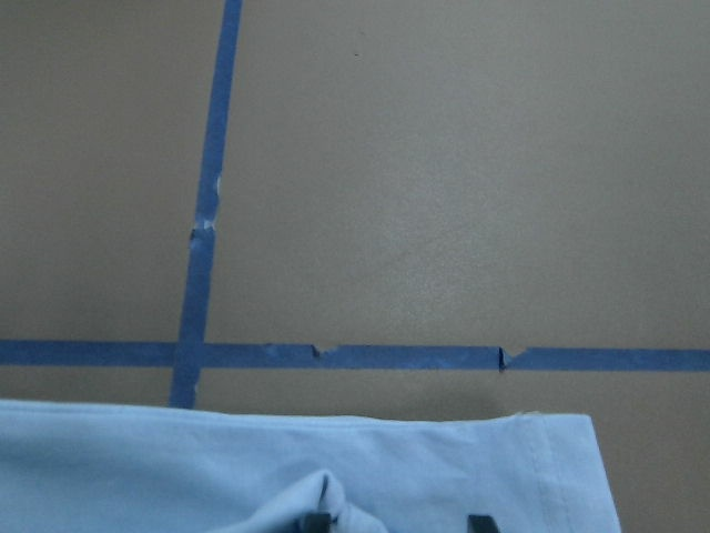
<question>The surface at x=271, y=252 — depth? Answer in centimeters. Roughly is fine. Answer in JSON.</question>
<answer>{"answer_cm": 23}</answer>
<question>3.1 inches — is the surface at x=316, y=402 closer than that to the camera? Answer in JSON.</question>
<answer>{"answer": false}</answer>
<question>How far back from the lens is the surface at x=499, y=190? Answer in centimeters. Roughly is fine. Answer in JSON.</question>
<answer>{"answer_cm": 26}</answer>
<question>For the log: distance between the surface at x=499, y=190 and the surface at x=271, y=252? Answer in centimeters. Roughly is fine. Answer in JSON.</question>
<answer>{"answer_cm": 12}</answer>
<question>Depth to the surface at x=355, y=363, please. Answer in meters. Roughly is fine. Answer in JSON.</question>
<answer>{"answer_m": 0.20}</answer>
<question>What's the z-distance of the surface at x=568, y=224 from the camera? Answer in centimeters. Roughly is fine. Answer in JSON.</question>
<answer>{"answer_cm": 25}</answer>
